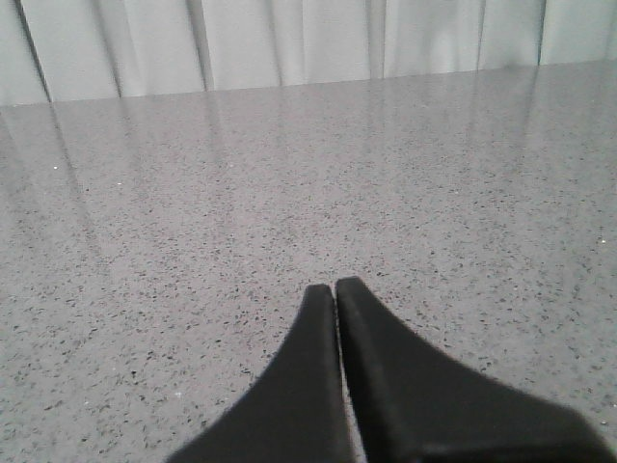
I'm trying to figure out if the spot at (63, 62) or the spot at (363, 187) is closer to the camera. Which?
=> spot at (363, 187)
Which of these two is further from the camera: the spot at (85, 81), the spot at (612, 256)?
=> spot at (85, 81)
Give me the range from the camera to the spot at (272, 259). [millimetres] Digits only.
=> 302
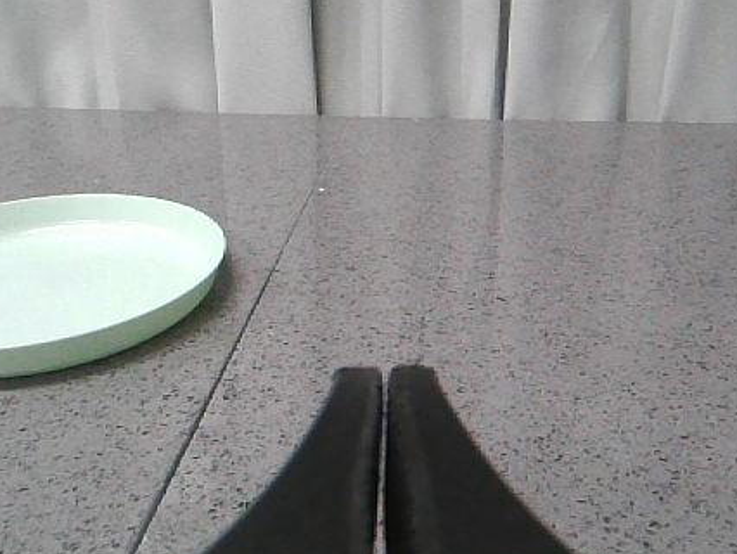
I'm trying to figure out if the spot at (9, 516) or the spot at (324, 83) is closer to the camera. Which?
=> spot at (9, 516)
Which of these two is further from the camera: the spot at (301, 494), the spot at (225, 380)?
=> spot at (225, 380)
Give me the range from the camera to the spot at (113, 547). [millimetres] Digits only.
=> 280
